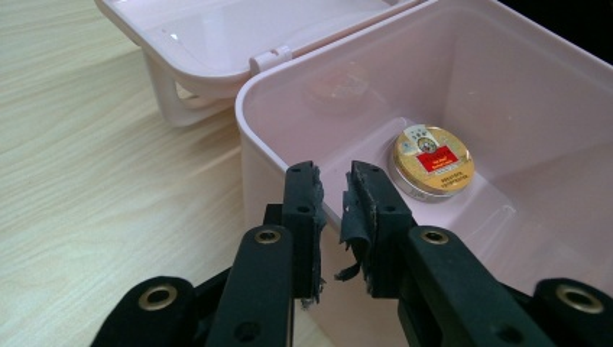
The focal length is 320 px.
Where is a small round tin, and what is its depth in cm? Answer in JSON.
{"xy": [431, 159], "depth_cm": 26.4}
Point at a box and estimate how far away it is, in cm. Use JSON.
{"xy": [456, 68], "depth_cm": 25.8}
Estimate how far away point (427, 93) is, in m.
0.277
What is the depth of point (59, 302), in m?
0.188
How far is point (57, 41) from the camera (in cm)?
30.8
